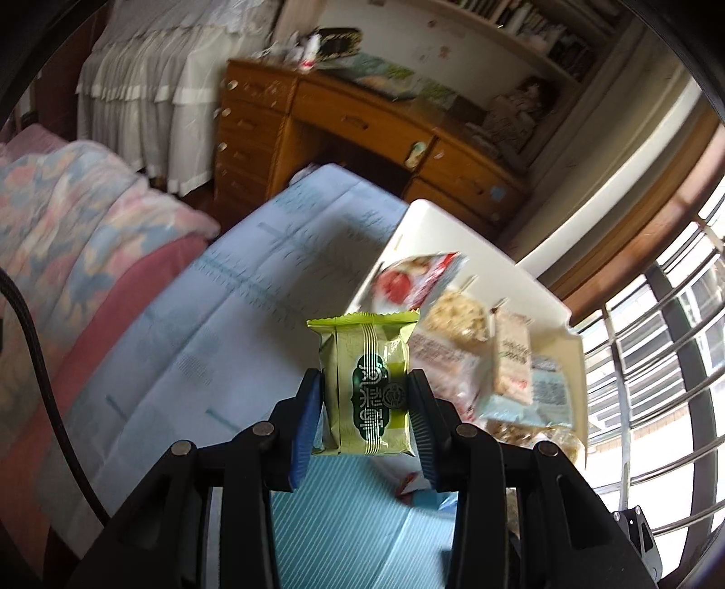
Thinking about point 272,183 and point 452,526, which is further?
point 272,183

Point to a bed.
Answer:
(68, 218)

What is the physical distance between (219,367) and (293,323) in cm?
8.6

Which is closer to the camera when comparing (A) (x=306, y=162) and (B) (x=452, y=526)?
(B) (x=452, y=526)

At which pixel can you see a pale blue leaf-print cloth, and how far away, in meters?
(254, 290), 0.274 meters

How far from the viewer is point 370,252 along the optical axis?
36.5 cm

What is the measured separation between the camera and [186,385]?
200 millimetres

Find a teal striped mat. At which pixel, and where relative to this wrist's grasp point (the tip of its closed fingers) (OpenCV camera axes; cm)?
[345,535], offset (-1.3, 15.7, 4.6)

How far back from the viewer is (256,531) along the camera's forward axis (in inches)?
1.59

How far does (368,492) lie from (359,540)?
1.89 inches

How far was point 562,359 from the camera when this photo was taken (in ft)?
1.06

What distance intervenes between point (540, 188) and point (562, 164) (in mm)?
107

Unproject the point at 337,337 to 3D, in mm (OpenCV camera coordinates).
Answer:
(-9, 12, 112)

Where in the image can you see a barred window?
(671, 363)

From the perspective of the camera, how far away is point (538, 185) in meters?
0.67

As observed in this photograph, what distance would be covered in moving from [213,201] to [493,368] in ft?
4.47

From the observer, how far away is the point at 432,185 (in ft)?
2.63

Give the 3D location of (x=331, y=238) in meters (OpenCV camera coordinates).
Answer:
(-0.037, -0.089, 0.355)

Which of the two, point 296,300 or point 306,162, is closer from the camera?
point 296,300

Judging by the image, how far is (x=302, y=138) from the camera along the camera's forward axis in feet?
3.14

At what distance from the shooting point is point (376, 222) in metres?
0.41
